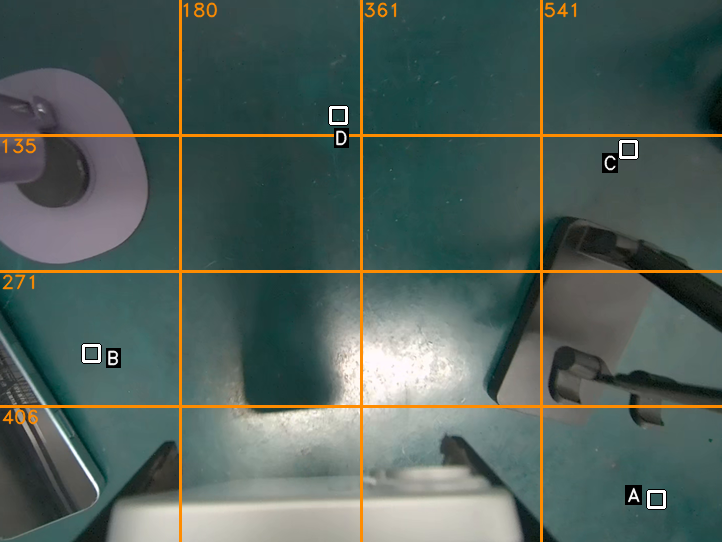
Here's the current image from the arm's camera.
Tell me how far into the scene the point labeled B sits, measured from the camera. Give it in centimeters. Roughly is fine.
Approx. 17 cm

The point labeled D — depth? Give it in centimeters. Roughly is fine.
Approx. 18 cm

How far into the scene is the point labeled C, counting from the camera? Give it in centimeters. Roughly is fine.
Approx. 22 cm

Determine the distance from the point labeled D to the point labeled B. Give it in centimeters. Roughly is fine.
Approx. 18 cm

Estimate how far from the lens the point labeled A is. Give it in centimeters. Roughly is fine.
Approx. 29 cm

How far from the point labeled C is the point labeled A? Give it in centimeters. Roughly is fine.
Approx. 24 cm

